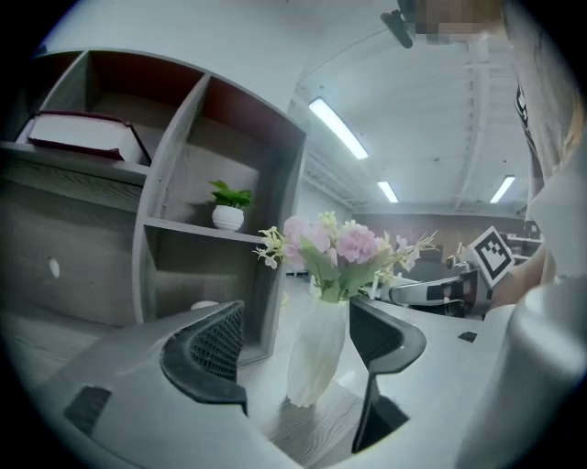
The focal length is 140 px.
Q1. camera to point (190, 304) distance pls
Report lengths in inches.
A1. It's 10.5in away.

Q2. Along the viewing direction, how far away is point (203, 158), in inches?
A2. Close to 10.6in.

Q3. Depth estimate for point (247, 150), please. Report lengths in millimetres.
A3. Looks like 338mm.

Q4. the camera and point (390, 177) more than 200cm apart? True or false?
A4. True.

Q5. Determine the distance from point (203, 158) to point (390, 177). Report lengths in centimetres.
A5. Close to 369.5cm.

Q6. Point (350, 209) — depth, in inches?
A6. 199.2in.

